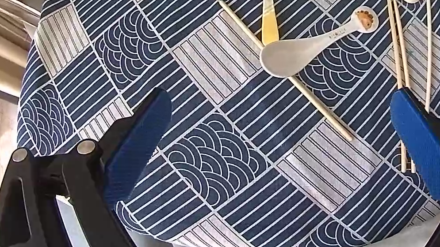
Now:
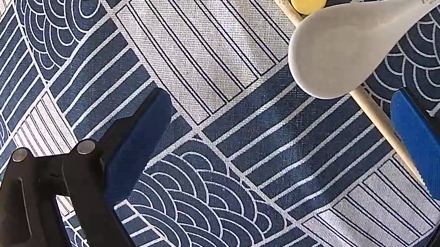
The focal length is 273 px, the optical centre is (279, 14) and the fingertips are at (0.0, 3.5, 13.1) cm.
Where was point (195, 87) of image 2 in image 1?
[216, 85]
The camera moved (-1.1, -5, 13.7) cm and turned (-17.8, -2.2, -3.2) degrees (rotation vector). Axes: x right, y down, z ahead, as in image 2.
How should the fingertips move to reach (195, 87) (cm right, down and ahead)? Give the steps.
Same point in image 1: (216, 85)
Lens distortion: small
Corrected for the turn = (216, 85) rotated by (17.8, 2.2, 3.2) degrees = (227, -5)
Shift in y = -5 - 87 = -92 px
Pixels from centre = -5 - 14 = -19 px
Depth = (focal length * move down - pixels from centre * move ahead) / shift = (273 * (-5) - (-19) * 13.7) / (-92) = (-1365 - (-260.3)) / (-92) = -1104.7 / (-92) = 12.0 cm
Right of the camera ≈ -3.9 cm
Down from the camera ≈ 3.4 cm
From the fingertips = (right, down, depth) - fingertips = (-3.9, 3.4, 12.0) - (0.0, 3.5, 13.1) = (-3.9, -0.1, -1.1) cm
Is that point where the fingertips would close? maybe
